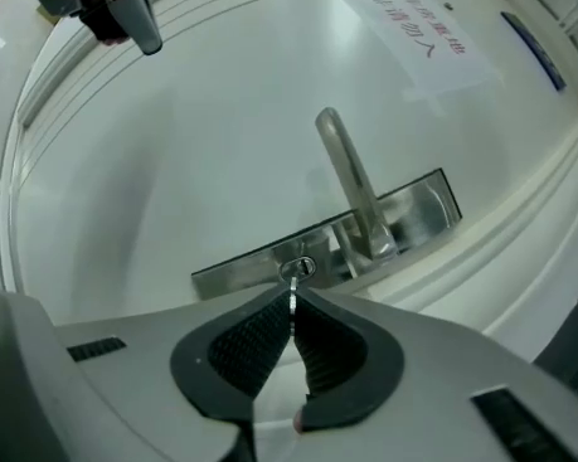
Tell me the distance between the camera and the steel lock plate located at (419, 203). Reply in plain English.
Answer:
About 19.1 centimetres from the camera.
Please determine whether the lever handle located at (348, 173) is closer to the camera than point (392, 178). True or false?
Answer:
true
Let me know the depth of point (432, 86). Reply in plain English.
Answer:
Point (432, 86) sits about 18.1 centimetres away.
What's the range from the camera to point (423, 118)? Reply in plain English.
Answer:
18.7 centimetres or so.
